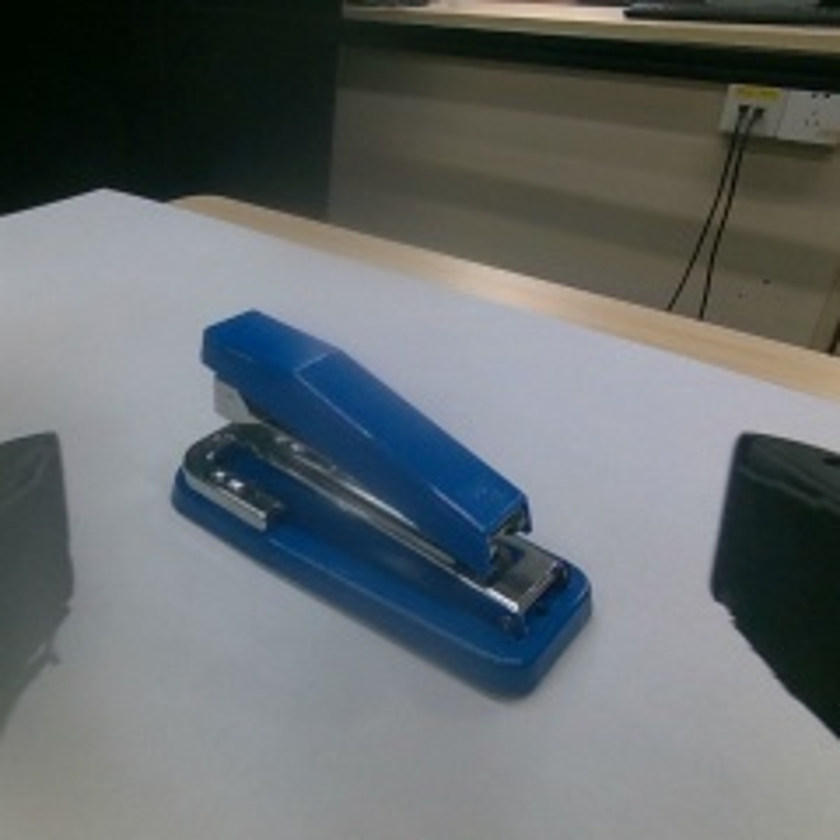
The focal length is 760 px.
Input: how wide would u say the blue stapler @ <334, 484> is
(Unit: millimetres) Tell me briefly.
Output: The physical width of the blue stapler @ <334, 484> comes out to 59 mm.
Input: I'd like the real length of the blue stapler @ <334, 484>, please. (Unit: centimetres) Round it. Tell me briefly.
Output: The span of the blue stapler @ <334, 484> along its longest direction is 13 cm.
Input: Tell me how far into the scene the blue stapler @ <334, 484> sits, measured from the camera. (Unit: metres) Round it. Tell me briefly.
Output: From where the picture was taken, the blue stapler @ <334, 484> is about 0.22 m away.
